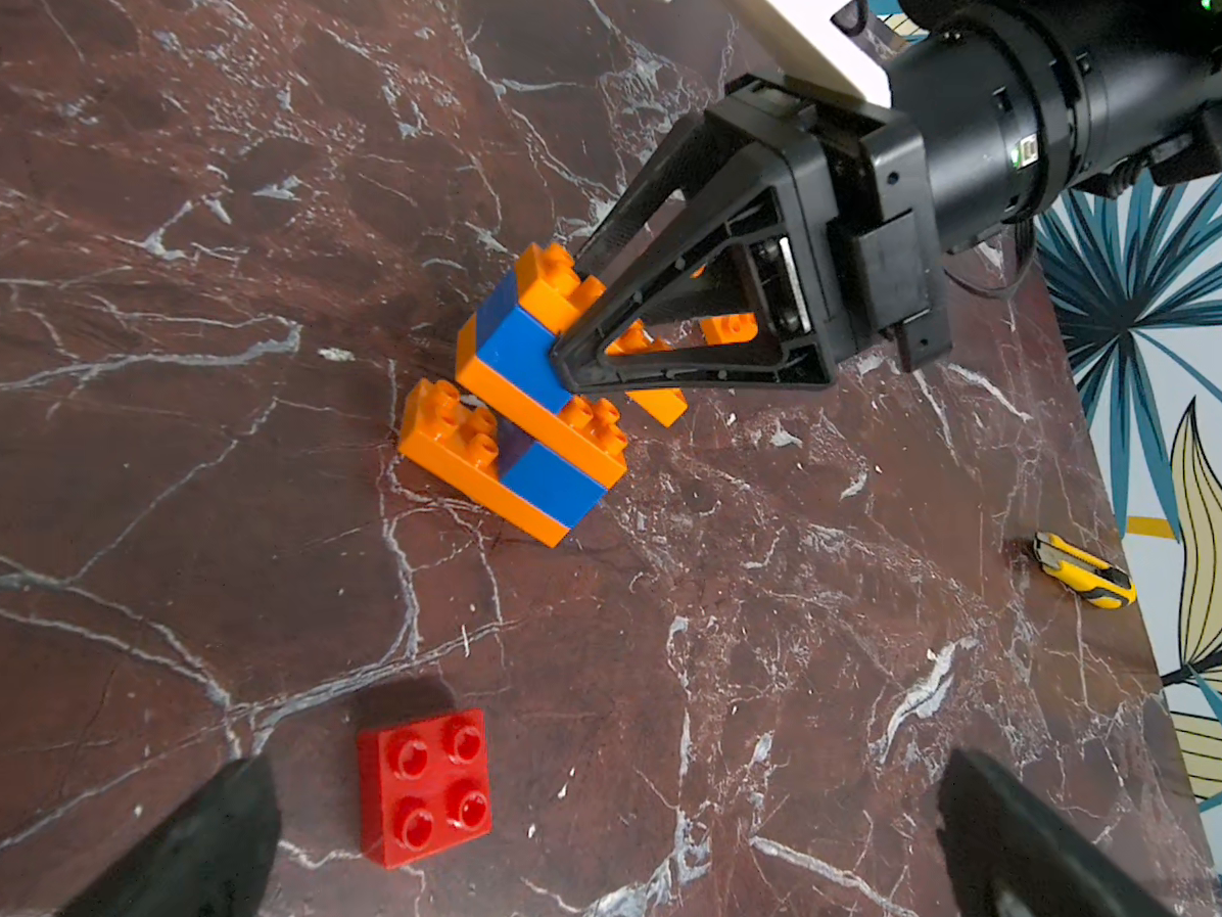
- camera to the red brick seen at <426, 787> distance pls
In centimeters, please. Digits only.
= 19.1
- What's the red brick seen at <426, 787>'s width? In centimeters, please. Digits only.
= 3.5
